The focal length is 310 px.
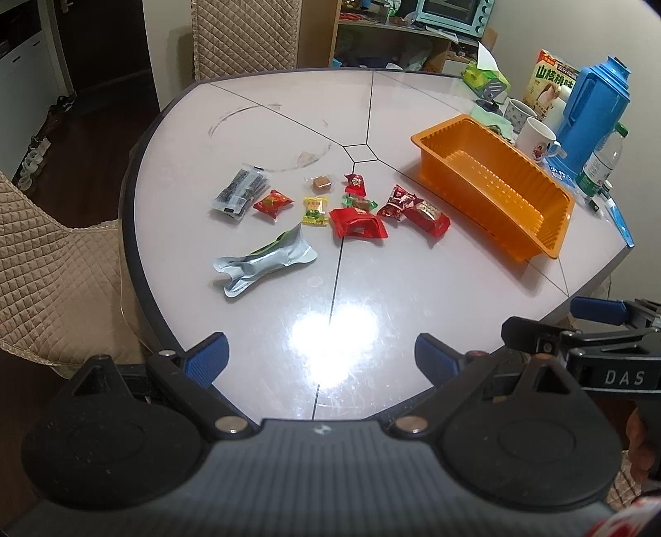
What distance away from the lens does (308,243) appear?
0.377 metres

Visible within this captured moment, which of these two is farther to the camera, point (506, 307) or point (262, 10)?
point (262, 10)

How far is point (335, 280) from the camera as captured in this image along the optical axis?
13.88 inches

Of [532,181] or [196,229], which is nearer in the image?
[196,229]

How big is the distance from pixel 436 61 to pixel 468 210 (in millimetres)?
1242

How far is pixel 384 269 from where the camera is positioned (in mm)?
368

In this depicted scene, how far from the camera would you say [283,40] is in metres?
1.043

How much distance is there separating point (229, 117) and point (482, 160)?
490mm

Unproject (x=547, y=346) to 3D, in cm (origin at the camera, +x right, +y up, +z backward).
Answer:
(11.9, -4.6, -12.7)

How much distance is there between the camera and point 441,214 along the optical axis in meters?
0.392

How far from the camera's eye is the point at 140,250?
1.127ft

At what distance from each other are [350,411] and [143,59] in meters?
3.103

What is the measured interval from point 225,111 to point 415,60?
4.048 feet

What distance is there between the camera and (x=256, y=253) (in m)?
0.327

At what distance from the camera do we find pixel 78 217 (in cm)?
124.9

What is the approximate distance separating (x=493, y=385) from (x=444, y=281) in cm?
30.7

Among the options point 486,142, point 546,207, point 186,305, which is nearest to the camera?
point 186,305

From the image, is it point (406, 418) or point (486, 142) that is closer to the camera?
point (406, 418)

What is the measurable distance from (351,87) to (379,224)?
1.455ft

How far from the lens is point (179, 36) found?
1031 mm

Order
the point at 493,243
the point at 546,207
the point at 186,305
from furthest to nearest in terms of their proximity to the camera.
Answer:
the point at 546,207
the point at 493,243
the point at 186,305

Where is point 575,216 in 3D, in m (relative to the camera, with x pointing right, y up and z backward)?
(0.553, 0.097, -0.500)

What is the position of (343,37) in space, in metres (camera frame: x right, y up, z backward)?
(0.108, 1.149, -1.279)
